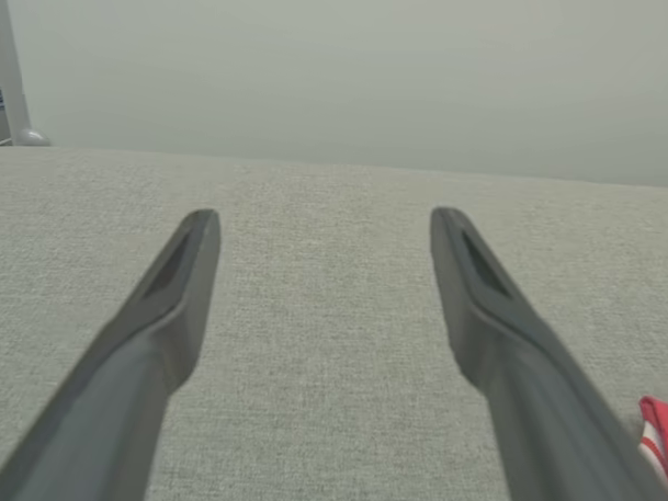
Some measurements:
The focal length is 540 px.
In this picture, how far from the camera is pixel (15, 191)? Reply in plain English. Looks like 35.5 cm.
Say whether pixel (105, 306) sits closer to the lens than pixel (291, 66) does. yes
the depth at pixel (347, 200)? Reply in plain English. I'd estimate 38.4 cm.
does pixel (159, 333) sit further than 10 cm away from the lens no
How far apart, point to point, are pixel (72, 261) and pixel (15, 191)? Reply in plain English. About 10.3 cm, straight-line.
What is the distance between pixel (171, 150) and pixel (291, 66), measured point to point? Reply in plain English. Looks like 19.6 cm.
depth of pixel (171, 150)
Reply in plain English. Approximately 68.2 cm.
